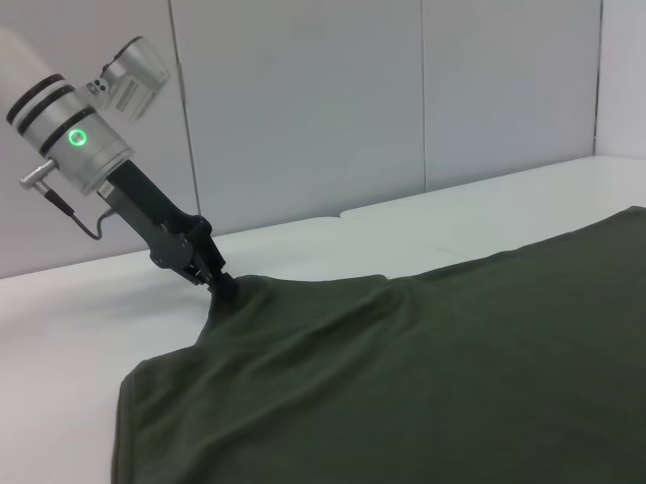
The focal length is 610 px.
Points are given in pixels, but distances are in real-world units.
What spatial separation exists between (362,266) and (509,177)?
1.645 feet

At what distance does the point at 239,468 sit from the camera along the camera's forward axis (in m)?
0.326

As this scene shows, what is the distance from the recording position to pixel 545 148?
1.112 m

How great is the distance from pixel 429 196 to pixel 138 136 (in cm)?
44.7

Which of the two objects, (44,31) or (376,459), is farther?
(44,31)

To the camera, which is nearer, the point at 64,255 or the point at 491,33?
the point at 64,255

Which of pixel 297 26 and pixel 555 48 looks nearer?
pixel 297 26

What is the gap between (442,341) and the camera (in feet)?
1.480

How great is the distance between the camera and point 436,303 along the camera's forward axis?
1.712ft

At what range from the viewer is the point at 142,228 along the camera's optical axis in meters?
0.575

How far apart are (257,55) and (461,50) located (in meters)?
0.351

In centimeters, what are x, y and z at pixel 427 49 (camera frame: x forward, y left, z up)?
(94.8, -16.0, 29.6)

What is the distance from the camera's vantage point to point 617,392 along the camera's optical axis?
1.209 ft

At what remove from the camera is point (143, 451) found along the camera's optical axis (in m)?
0.359

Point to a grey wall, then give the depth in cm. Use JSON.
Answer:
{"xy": [403, 99], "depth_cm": 94.7}

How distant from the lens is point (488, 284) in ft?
1.832

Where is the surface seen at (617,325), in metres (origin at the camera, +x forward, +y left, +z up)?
(0.457, -0.217, -0.062)

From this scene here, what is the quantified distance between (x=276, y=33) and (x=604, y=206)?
489 mm
